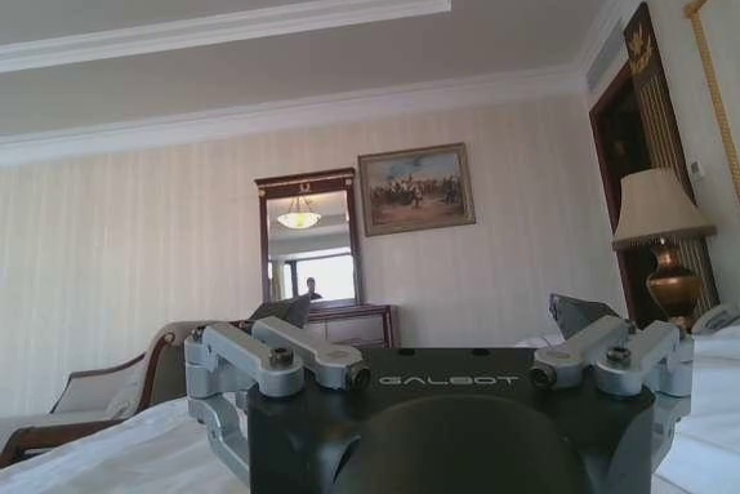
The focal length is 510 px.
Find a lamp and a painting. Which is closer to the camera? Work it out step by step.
Lamp: at (664, 230), depth: about 208.3 cm
Painting: at (415, 188), depth: about 366.6 cm
Comparison: 208.3 < 366.6
Answer: lamp
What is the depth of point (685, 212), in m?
2.106
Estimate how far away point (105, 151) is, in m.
3.917
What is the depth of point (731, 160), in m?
2.012
